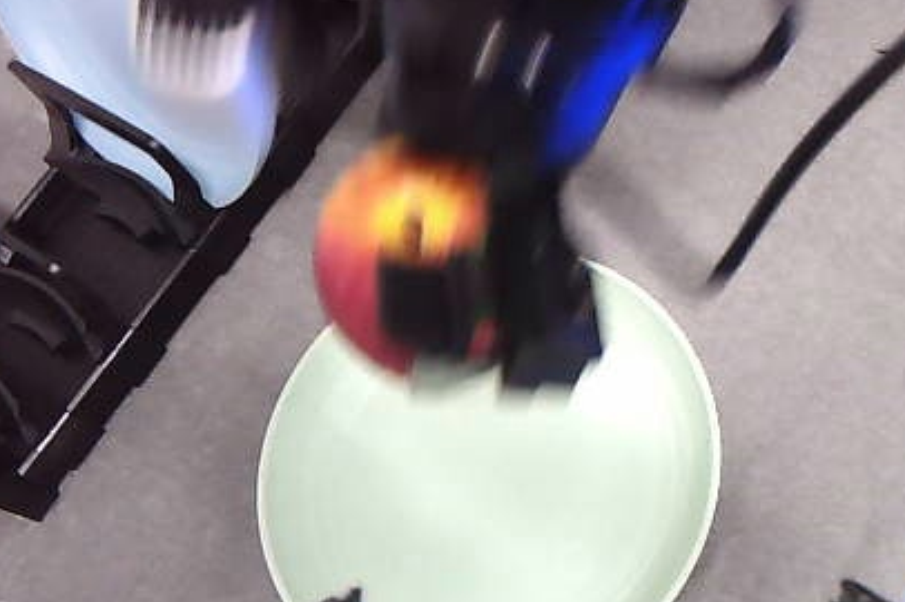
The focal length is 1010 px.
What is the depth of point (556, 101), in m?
0.243
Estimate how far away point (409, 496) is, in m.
0.442
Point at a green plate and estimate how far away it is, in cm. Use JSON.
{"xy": [516, 533], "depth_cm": 42.8}
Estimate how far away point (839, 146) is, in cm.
46.1
